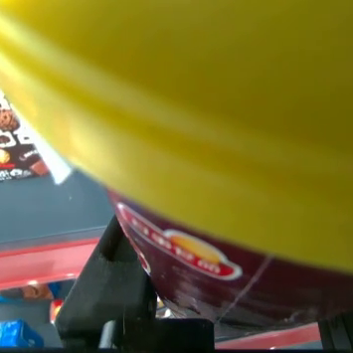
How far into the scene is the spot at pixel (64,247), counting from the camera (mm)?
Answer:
322 millimeters
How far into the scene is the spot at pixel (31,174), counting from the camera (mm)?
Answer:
372 millimeters
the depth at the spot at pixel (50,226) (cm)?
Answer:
33 centimeters
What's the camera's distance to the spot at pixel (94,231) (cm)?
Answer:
33 centimeters
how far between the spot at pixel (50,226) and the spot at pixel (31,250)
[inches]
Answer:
1 inch
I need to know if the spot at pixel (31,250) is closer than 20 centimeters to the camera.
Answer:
no
